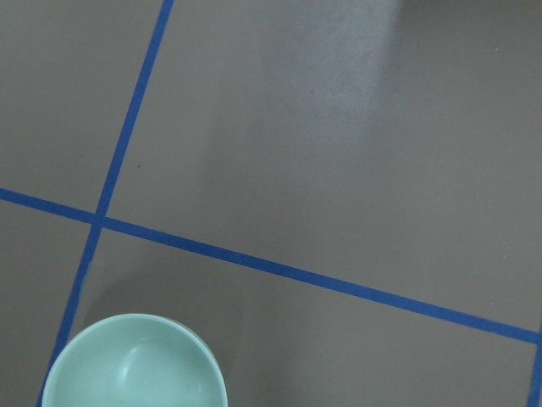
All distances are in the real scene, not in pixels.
The segment joining point x=114, y=140 and point x=410, y=200 has a length of twenty-seven centimetres.
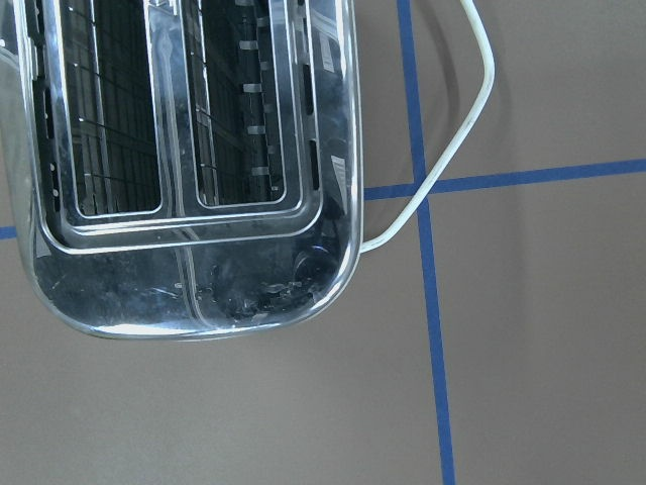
The segment joining point x=638, y=378 and point x=286, y=14 has a length of thirty-eight centimetres.
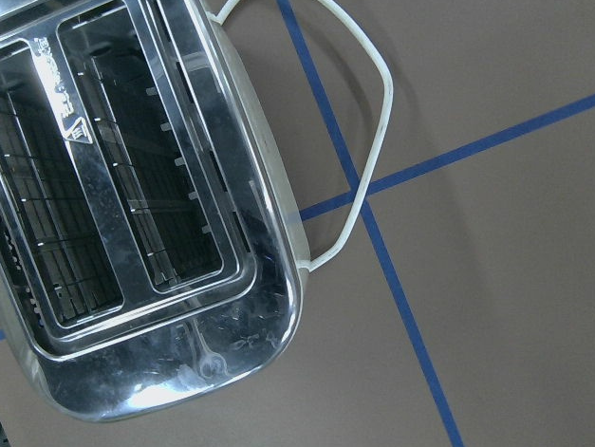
The segment joining point x=28, y=399 and point x=113, y=104 has a length of thirty-two centimetres.
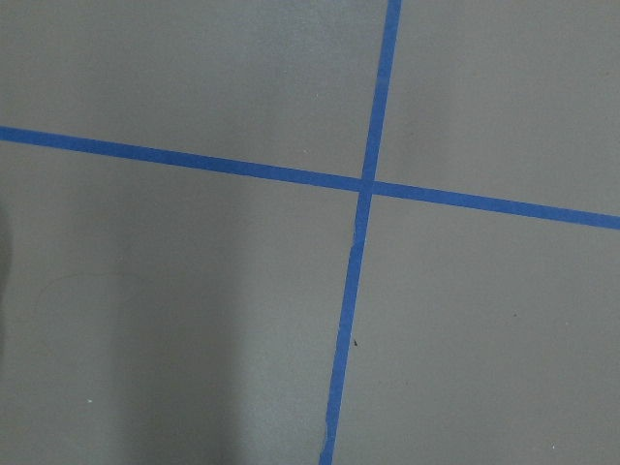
The segment joining point x=251, y=321 and point x=314, y=164 has a length of thirteen centimetres.
